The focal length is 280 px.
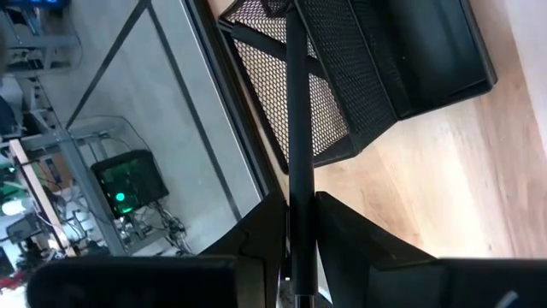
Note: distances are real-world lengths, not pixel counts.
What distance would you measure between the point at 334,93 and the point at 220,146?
176.3 cm

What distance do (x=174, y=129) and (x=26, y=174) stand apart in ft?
3.76

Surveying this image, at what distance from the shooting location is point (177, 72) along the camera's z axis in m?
1.88

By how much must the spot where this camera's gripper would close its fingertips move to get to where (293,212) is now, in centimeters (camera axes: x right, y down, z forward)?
(-0.3, 0.1, -1.1)

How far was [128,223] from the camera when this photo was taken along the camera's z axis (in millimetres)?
2659

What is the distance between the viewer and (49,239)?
2.15m

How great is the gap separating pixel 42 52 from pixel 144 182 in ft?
6.18

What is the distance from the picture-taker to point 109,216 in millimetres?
2294

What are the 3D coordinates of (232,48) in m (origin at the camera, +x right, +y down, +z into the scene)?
(-0.025, -0.065, 0.164)

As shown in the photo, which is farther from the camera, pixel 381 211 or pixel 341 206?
pixel 381 211

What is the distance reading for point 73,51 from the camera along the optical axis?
2954 mm

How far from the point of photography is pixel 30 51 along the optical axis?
286.6 centimetres

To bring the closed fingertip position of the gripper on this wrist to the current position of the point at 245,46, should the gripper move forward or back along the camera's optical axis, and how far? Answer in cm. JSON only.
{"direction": "forward", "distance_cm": 5.7}

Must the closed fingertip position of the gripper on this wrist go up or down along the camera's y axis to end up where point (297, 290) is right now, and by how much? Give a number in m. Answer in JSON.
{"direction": "down", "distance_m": 0.026}

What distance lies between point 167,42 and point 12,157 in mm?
1537

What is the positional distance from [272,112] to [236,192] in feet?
5.82

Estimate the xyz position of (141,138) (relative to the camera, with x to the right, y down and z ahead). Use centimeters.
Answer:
(-123.8, -17.6, 255.8)

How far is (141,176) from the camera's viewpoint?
242.0 centimetres

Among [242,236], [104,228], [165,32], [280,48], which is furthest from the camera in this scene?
[104,228]

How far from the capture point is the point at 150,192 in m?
2.44

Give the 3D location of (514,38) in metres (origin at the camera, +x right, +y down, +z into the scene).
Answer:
(0.138, -0.068, 0.157)

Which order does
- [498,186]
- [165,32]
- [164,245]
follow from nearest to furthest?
[498,186], [165,32], [164,245]

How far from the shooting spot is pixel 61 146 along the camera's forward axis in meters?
2.40

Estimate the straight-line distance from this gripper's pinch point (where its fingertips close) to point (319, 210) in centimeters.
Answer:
1.9

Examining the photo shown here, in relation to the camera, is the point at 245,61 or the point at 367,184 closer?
the point at 245,61

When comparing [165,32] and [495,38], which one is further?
[165,32]

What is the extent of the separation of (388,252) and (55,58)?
3976 millimetres
